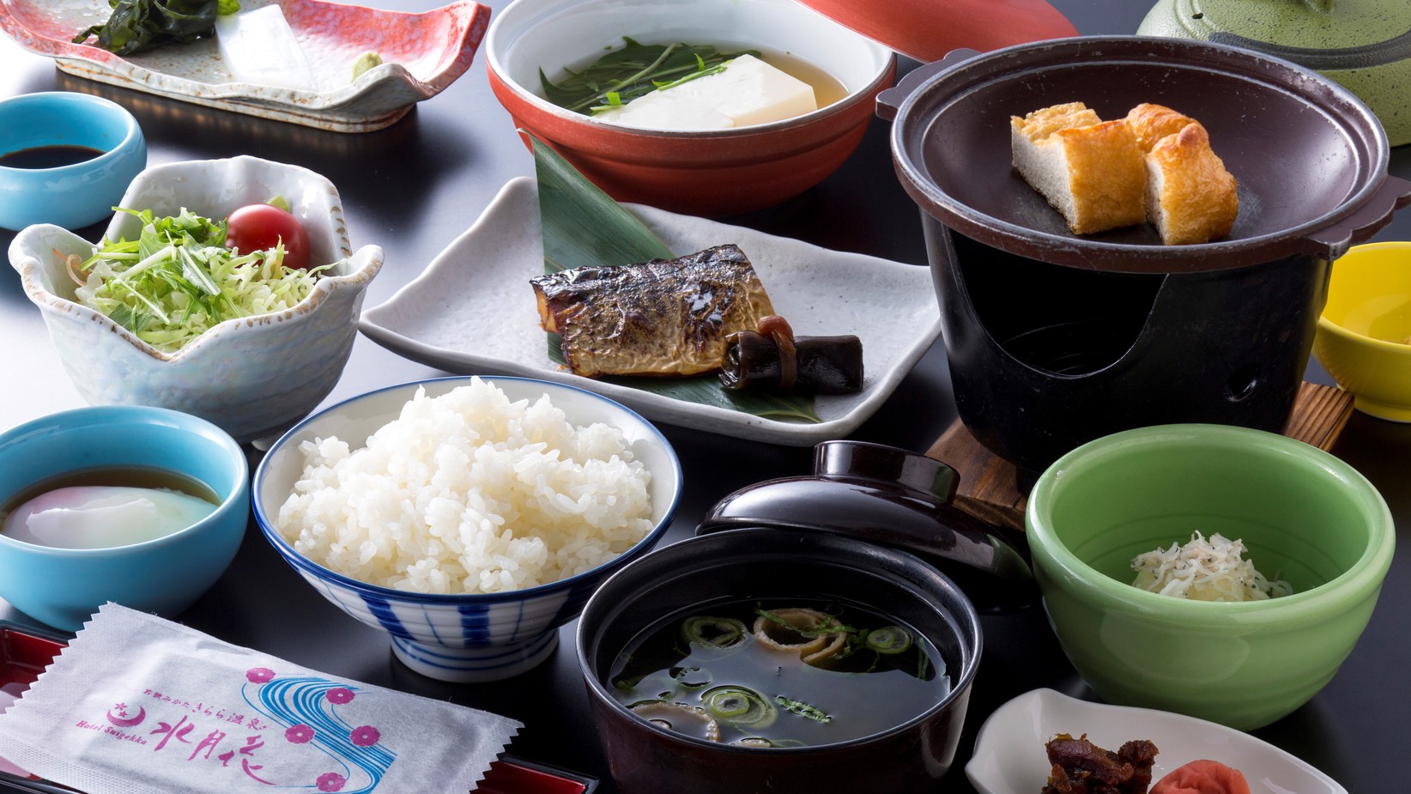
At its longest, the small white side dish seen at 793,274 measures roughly 215 mm.
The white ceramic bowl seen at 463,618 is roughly 109 mm across.
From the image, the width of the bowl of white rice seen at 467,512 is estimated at 118 mm.
